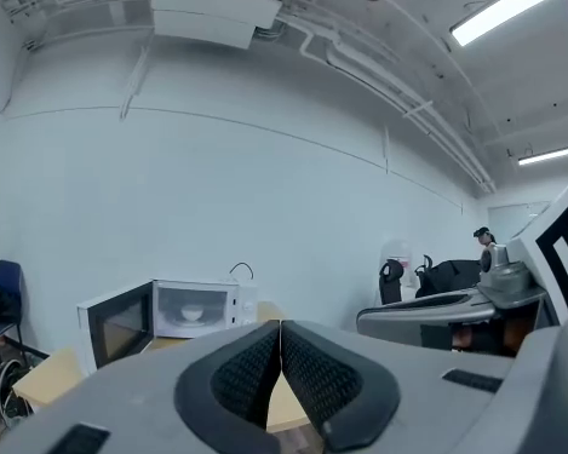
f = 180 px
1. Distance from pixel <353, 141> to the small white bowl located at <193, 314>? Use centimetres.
195.5 cm.
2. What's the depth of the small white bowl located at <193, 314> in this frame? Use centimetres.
65.5 cm.
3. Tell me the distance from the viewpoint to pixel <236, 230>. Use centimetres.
121.2 cm.
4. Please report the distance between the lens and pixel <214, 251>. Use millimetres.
1145 mm.
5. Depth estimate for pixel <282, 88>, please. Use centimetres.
147.0 cm.
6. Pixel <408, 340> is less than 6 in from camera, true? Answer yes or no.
Yes.
